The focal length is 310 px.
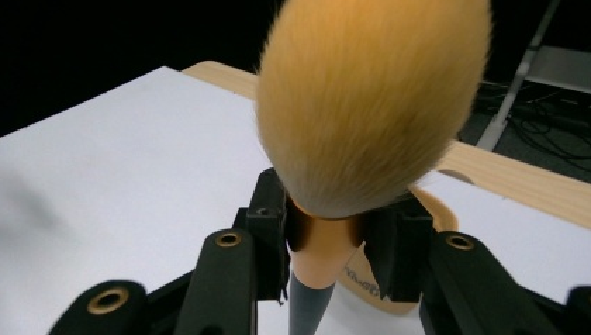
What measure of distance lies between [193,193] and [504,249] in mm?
308

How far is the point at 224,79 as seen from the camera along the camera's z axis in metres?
0.58

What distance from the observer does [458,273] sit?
0.191 feet

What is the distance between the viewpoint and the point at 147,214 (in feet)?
1.06

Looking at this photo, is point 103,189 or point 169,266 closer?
point 169,266

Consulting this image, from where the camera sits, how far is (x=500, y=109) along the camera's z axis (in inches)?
57.00

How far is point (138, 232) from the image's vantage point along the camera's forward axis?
12.03 inches

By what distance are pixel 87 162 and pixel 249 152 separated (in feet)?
0.70

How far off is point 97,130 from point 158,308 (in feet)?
1.56

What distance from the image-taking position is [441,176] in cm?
33.0

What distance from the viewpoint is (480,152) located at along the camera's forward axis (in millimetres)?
385

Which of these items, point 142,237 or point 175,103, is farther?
point 175,103

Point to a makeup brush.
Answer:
[370,104]

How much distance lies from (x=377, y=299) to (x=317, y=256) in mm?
153

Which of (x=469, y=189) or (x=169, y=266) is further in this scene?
(x=469, y=189)

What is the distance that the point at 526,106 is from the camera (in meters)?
1.55

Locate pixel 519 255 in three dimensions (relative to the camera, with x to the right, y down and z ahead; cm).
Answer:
(19.2, 7.5, 26.0)

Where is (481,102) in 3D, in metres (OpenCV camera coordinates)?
(0.999, -0.351, 1.630)
